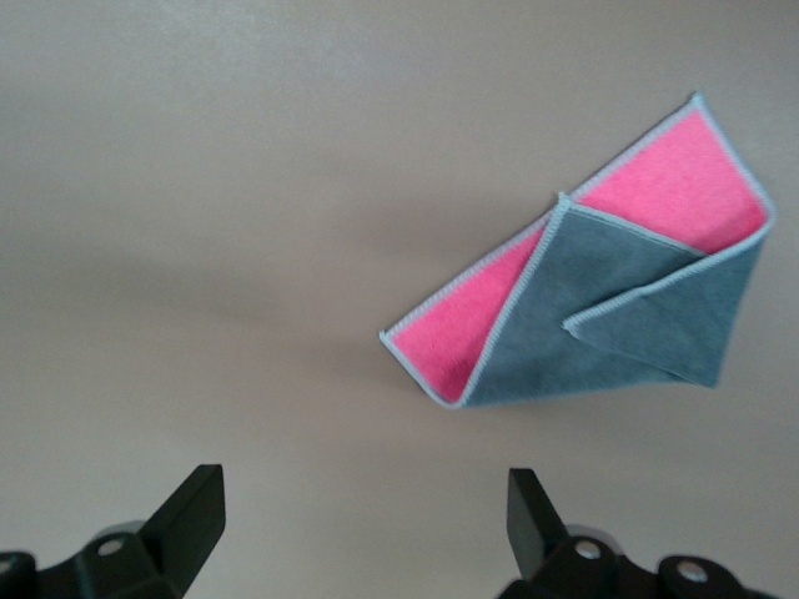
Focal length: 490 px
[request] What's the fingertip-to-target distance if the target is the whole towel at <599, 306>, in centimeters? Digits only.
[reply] 20.4
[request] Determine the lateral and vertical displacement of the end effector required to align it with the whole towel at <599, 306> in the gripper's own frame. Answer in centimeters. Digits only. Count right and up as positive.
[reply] 13.7, 4.0
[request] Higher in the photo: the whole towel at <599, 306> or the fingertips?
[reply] the whole towel at <599, 306>
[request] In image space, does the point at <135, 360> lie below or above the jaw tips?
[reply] above
